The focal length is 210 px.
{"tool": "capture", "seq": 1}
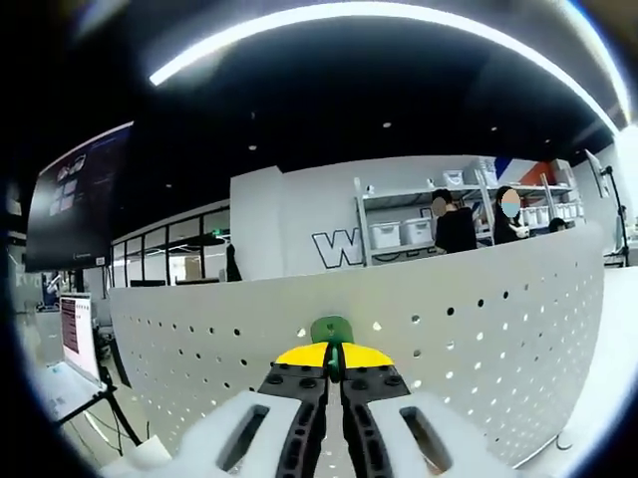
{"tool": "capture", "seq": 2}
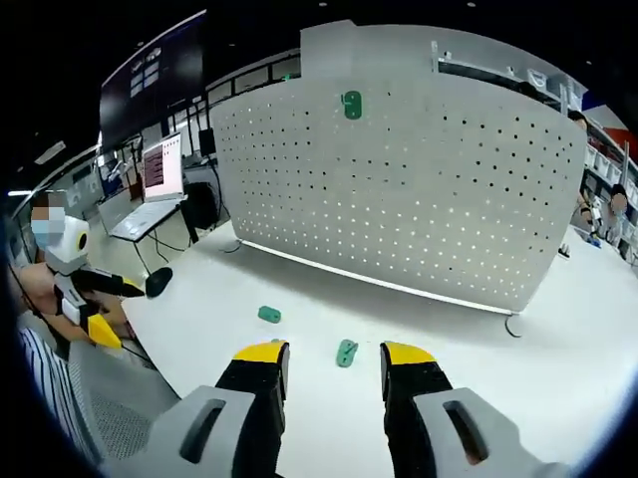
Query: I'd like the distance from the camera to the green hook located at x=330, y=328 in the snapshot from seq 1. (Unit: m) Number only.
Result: 0.12
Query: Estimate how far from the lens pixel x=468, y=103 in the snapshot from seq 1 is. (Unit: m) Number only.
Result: 1.77
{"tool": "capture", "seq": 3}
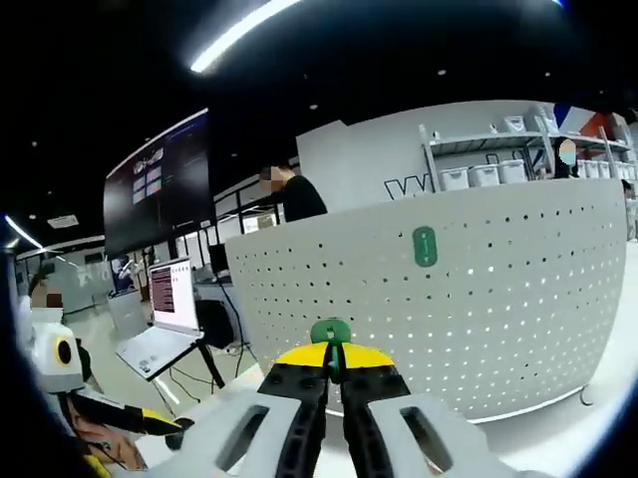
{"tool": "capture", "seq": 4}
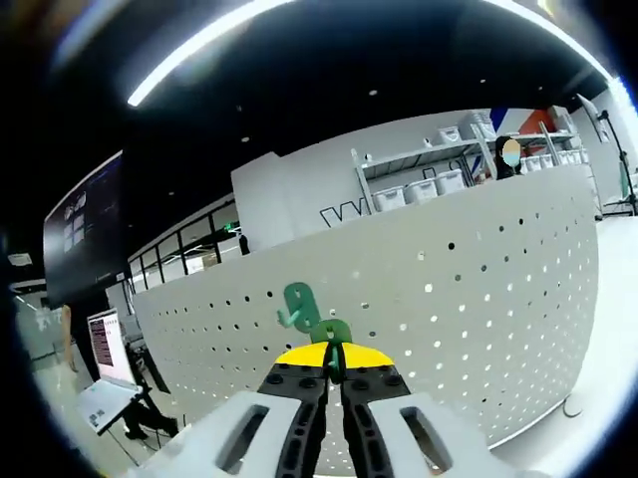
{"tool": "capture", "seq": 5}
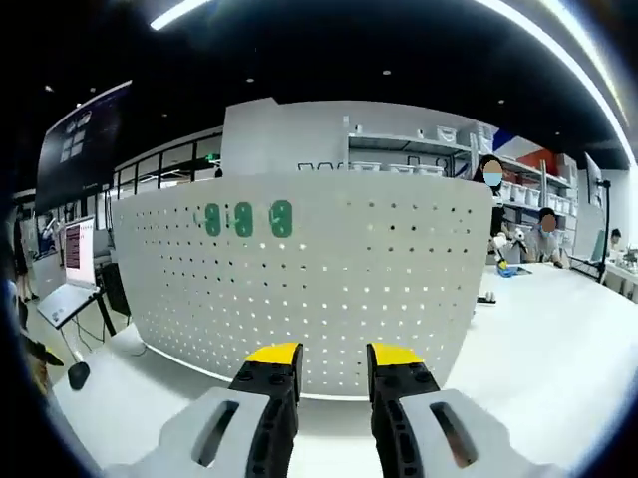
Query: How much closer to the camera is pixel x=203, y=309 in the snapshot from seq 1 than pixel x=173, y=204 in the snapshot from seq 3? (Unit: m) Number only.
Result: 0.31
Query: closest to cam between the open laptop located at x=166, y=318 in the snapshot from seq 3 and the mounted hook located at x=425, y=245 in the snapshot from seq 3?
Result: mounted hook
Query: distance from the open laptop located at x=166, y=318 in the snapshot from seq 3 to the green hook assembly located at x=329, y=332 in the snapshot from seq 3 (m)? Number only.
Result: 0.79
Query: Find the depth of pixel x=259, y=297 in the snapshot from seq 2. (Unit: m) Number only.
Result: 0.38
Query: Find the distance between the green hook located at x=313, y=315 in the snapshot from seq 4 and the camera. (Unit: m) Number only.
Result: 0.17
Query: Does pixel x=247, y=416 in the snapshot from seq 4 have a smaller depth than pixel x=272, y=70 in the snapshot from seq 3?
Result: yes
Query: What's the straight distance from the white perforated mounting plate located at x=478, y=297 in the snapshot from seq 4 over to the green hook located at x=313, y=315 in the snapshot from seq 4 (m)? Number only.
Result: 0.14
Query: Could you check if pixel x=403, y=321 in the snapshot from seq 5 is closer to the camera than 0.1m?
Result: no
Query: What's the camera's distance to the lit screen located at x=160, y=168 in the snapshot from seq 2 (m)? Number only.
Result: 0.57
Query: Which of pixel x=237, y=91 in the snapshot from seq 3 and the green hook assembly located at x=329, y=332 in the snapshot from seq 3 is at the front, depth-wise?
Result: green hook assembly located at x=329, y=332 in the snapshot from seq 3
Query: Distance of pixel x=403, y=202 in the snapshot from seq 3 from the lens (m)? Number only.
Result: 0.22
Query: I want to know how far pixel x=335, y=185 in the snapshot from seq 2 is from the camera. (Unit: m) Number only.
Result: 0.33
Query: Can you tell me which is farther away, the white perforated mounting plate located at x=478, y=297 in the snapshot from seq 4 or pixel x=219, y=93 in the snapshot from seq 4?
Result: pixel x=219, y=93 in the snapshot from seq 4
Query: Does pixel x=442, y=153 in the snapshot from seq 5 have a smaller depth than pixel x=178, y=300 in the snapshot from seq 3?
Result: no
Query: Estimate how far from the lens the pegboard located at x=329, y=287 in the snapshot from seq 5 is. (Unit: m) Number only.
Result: 0.26
